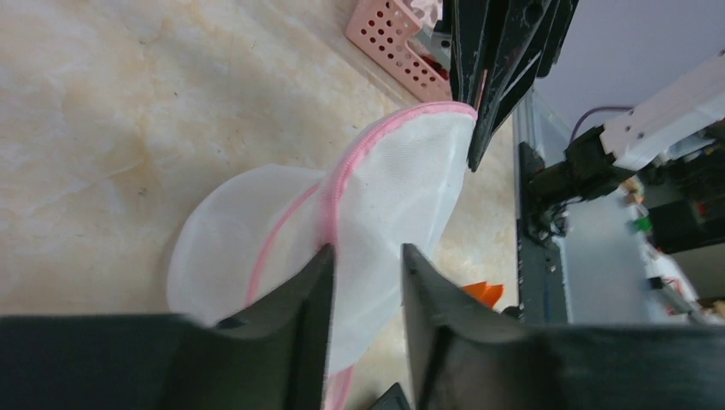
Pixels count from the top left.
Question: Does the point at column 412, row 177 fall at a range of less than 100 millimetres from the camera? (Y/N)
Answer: N.

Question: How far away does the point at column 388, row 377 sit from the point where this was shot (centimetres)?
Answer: 32.0 centimetres.

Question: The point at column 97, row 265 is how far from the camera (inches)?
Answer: 8.6 inches.

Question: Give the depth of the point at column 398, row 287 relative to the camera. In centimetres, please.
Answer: 17.1 centimetres.

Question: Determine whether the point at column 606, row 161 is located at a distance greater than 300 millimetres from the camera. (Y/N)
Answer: Y.

